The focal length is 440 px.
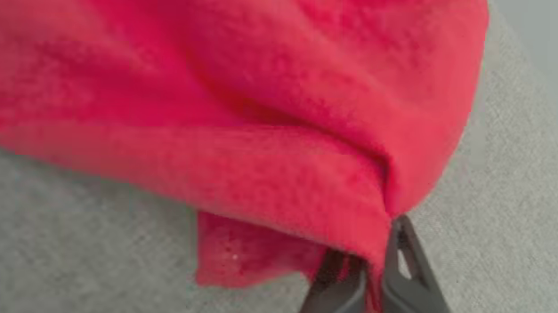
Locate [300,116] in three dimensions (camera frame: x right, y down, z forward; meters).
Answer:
(0.006, -0.010, 0.110)

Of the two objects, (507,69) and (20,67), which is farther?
(507,69)

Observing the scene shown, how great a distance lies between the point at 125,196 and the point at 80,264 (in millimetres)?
21

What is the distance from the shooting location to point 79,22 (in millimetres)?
124

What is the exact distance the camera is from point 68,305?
0.394 feet

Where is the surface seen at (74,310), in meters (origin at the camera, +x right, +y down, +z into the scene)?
(-0.052, 0.040, 0.120)

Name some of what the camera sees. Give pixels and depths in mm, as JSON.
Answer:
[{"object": "red jersey", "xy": [232, 93], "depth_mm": 122}]

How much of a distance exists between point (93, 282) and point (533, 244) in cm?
19.6

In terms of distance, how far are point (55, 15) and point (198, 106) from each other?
0.131 ft

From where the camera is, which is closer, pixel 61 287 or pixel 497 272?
pixel 61 287

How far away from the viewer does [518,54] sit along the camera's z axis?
260mm

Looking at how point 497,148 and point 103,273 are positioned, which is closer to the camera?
point 103,273

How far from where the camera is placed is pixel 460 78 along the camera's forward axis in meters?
0.14

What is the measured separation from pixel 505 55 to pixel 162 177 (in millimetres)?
224

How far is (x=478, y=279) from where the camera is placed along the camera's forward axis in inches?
7.04

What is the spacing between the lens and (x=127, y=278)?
0.415 ft

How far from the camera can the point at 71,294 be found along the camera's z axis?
0.397ft

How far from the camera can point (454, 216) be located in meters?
0.18
